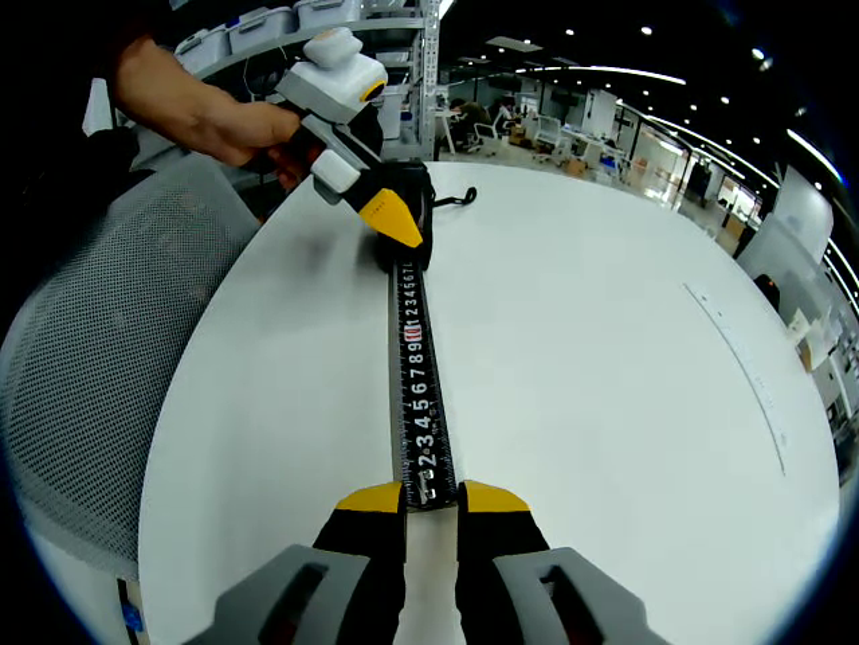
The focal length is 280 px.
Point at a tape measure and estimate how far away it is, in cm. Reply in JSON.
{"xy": [427, 476], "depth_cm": 11.0}
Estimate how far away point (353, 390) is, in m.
0.158
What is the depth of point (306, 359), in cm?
17.0
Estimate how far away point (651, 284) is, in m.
0.264
